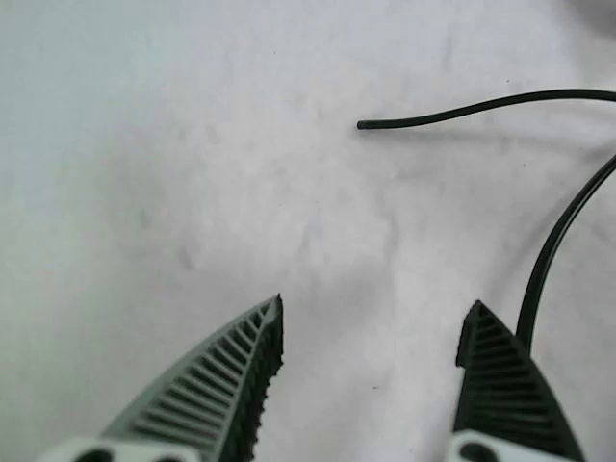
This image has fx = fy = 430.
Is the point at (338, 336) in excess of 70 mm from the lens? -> Yes.
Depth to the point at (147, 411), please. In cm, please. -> 8.4 cm from the camera.
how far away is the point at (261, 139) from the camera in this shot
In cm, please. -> About 19.2 cm from the camera.
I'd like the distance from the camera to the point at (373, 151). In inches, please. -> Close to 7.1 in.
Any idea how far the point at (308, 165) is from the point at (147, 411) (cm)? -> ~12.2 cm
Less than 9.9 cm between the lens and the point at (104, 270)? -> No.
